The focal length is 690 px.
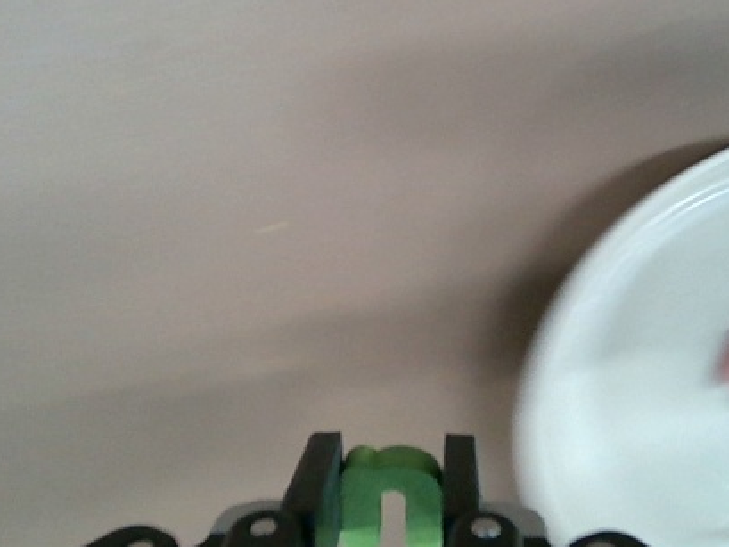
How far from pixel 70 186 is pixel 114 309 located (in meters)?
0.04

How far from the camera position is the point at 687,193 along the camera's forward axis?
21.1 centimetres

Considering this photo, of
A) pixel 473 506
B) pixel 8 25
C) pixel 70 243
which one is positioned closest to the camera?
pixel 473 506

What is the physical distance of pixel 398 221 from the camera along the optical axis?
232mm

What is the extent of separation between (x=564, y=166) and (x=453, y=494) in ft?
0.42

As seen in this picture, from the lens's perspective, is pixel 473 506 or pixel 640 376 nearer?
pixel 473 506

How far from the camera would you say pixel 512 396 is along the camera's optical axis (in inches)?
9.97

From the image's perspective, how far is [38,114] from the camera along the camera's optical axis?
0.735 ft

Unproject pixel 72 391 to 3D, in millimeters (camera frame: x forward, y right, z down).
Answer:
(256, -101, 41)

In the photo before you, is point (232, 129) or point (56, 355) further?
point (56, 355)

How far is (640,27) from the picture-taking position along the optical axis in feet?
0.68

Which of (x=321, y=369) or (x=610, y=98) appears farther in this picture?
(x=321, y=369)

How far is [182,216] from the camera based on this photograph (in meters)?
0.23

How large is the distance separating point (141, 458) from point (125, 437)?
0.033 ft

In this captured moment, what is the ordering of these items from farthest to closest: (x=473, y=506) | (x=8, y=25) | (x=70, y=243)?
(x=70, y=243) > (x=8, y=25) > (x=473, y=506)

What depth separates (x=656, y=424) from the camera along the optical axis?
0.25m

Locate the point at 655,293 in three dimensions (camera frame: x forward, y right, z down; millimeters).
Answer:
(233, 102, 7)

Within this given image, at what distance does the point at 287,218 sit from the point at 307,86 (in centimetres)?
4.4

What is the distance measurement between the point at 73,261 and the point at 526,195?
152 mm

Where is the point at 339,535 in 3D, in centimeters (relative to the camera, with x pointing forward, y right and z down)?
(15.9, -0.5, 5.8)

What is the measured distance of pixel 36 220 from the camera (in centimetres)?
23.6

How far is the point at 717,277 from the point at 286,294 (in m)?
0.15

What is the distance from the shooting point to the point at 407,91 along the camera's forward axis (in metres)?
0.22
